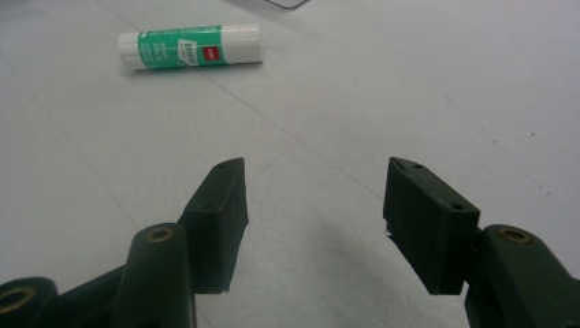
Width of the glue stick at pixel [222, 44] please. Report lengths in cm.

2.4 cm

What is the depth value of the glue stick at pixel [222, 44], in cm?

19.7 cm

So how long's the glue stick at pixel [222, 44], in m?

0.095 m

